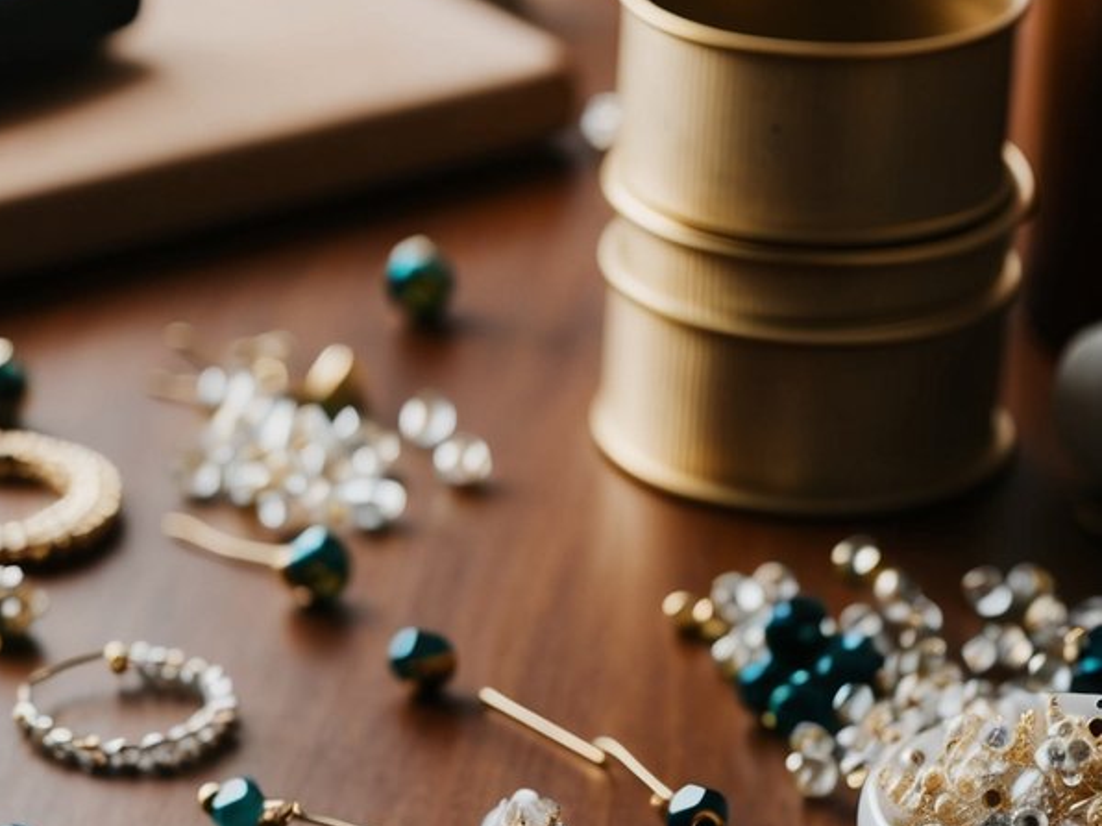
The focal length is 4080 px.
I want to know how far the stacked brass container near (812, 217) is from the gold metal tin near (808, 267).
About 7 millimetres.
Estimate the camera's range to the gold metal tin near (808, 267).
About 538 millimetres.
